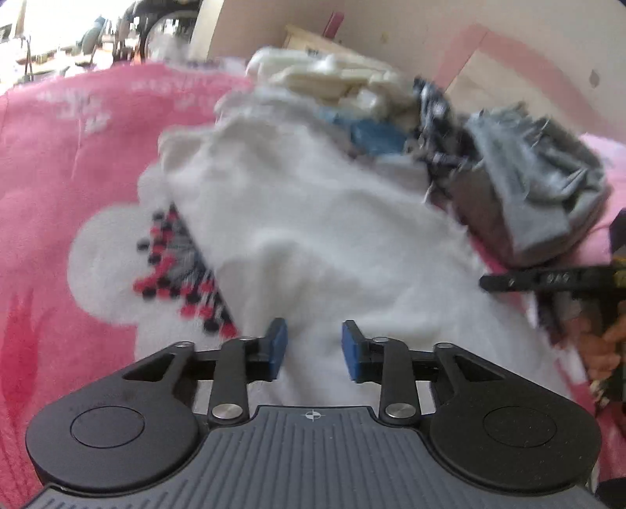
Q: is the camera less than 8 centimetres away from the spot at pixel x=124, y=315
Reply YES or NO.
A: NO
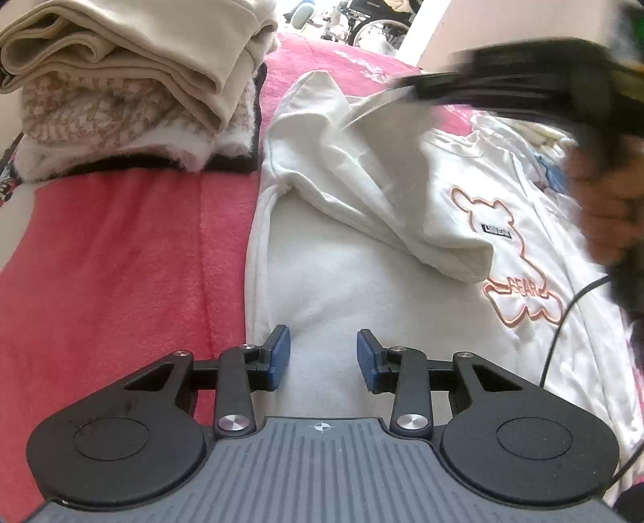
Q: is the camera less than 36 centimetres away from the spot at pixel x=301, y=158
Reply YES or NO.
A: YES
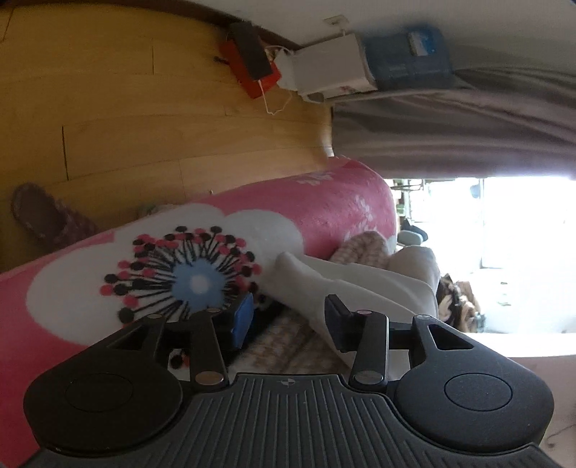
Q: is the camera less than 60 centimetres away from the spot at pixel x=282, y=93
Reply YES or NO.
A: NO
